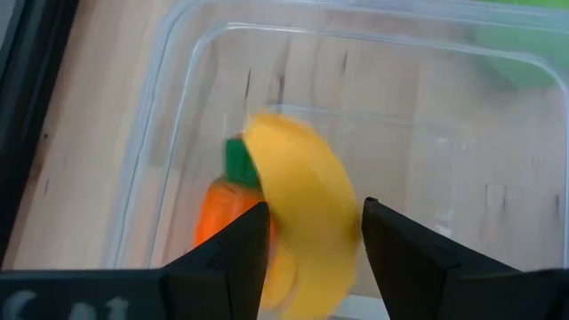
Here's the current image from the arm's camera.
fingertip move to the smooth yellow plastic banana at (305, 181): 0.5cm to the left, 2.4cm up and 2.5cm back
